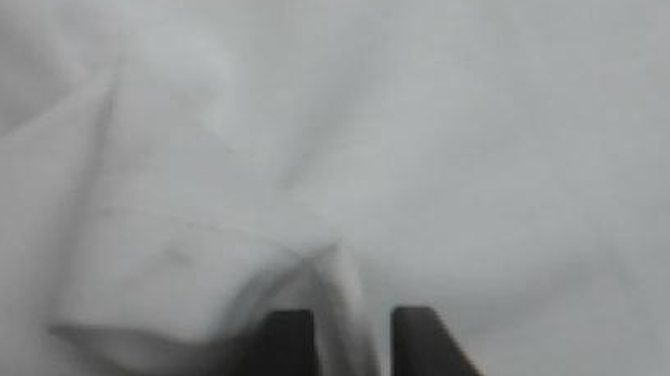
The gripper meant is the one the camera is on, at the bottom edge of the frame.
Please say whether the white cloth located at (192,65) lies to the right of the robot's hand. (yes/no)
no
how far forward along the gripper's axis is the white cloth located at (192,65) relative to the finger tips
2.1 centimeters
